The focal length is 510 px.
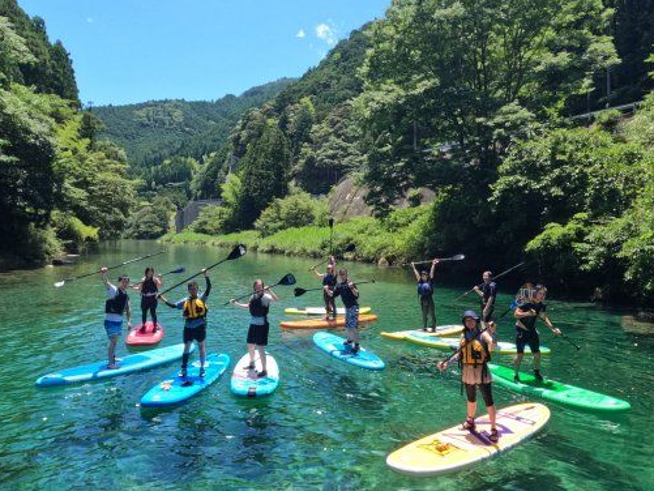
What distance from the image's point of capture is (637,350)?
546 inches

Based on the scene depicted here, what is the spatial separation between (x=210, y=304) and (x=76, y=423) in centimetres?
1265

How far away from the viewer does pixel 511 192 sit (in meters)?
25.3

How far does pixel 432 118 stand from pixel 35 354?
24.6m

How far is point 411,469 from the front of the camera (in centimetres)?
730

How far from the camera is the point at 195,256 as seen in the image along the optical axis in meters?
59.9

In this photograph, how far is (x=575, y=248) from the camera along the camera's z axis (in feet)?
66.1

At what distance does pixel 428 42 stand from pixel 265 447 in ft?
92.4

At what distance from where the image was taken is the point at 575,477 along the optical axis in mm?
7793

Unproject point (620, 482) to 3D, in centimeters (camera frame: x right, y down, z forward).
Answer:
(429, 343, 761)

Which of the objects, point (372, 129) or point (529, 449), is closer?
point (529, 449)

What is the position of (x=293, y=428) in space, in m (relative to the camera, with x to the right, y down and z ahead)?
(-0.60, 3.29, 9.53)

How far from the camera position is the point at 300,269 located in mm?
40841

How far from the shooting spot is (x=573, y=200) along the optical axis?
2306cm

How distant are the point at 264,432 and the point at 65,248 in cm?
4740

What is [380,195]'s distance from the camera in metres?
32.8

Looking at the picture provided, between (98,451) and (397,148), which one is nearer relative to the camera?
(98,451)

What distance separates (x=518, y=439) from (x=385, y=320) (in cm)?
1095

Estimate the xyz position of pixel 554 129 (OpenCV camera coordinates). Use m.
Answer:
(11.77, -6.00, 26.00)

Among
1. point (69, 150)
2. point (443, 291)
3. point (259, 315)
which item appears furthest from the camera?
point (69, 150)

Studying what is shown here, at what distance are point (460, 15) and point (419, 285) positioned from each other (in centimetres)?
1961

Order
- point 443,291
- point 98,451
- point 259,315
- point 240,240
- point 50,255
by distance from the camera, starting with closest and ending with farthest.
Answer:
point 98,451 → point 259,315 → point 443,291 → point 50,255 → point 240,240

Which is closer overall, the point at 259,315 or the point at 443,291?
the point at 259,315
